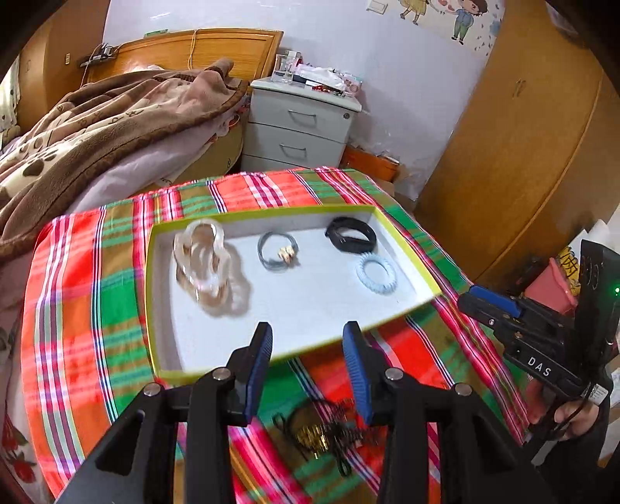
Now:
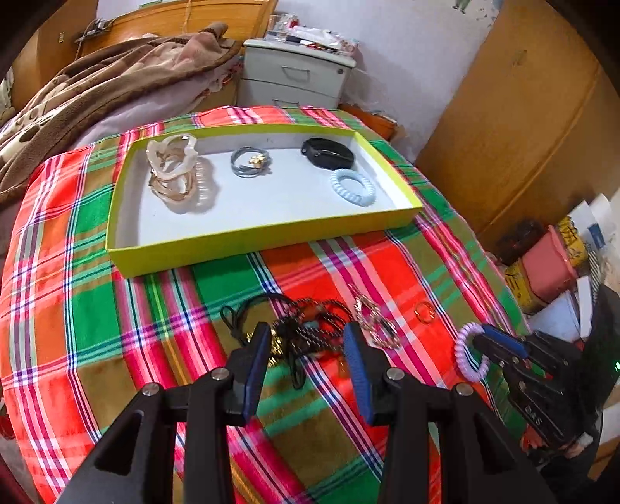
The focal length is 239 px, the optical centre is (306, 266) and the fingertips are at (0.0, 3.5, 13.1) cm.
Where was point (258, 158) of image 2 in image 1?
[287, 251]
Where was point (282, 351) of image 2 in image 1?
[328, 447]
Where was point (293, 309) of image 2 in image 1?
[336, 413]
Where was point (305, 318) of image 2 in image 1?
[346, 420]
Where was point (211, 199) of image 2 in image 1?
[245, 301]
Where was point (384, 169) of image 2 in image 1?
[403, 248]
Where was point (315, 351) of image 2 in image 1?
[353, 442]
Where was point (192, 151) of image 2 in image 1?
[223, 252]
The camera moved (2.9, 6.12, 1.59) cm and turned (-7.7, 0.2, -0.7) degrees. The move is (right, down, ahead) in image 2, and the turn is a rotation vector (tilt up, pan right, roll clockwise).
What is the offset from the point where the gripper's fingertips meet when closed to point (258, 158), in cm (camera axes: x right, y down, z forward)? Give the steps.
Match in image 1: (287, 251)
Lens distortion: too large to triangulate
Depth by eye ≈ 21.8 cm
Right of the camera ≈ -4.8 cm
Down from the camera ≈ -10.9 cm
From the fingertips = (right, down, depth) − fingertips = (-4.8, -10.9, 21.8) − (0.0, 3.5, 13.1) = (-4.8, -14.4, 8.7) cm
Between the fingers? no
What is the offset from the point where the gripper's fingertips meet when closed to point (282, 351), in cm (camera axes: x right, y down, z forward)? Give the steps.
Match in image 1: (328, 447)
Lens distortion: too large to triangulate
Depth by eye ≈ 13.8 cm
Right of the camera ≈ -1.5 cm
Down from the camera ≈ 5.1 cm
From the fingertips = (right, down, depth) − fingertips = (-1.5, 5.1, 13.8) − (0.0, 3.5, 13.1) = (-1.5, 1.6, 0.7) cm
Between the fingers? maybe
